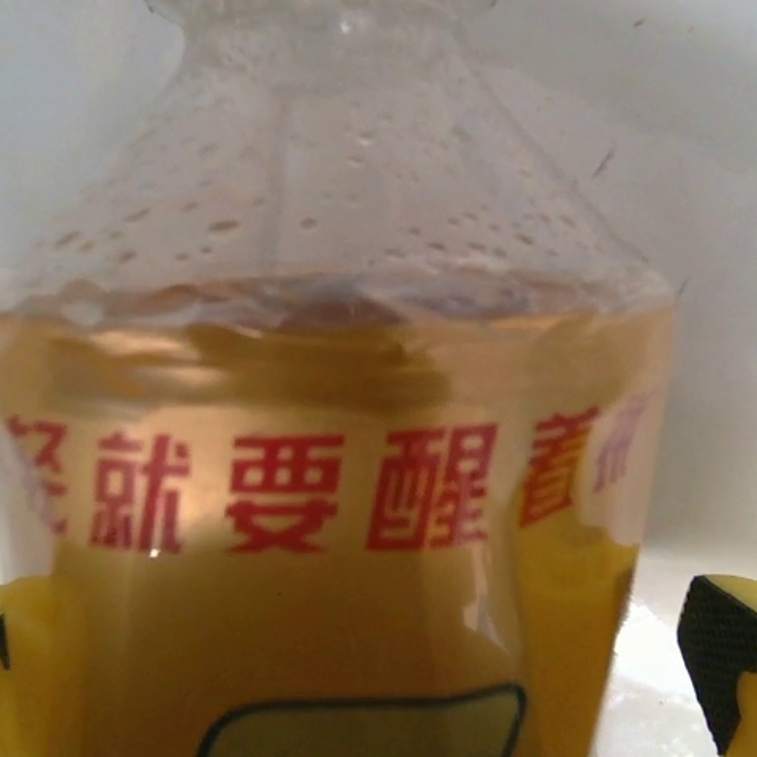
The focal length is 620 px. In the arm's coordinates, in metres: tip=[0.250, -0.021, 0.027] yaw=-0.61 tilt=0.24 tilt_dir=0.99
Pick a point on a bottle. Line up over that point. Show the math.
Bottle: pixel (319, 387)
Going straight down, the gripper lands at: (373, 608)
Gap right in the image ≈ -0.004 m
Gap up in the image ≈ 0.041 m
Image right, in the arm's axes = (cos(yaw), sin(yaw)) = (cos(-0.61), sin(-0.61)) = (0.820, -0.573)
Image up, in the arm's axes = (-sin(yaw), cos(yaw)) = (0.573, 0.820)
Move = gap right × image right + gap up × image up = -0.004 × (0.820, -0.573) + 0.041 × (0.573, 0.820) = (0.020, 0.036) m
New position = tip + move = (0.250, -0.021) + (0.020, 0.036) = (0.270, 0.015) m
Length of the move = √(0.020² + 0.036²) = 0.041 m
Lined up already (within 0.02 m)? 0.041 ≥ 0.02, so no
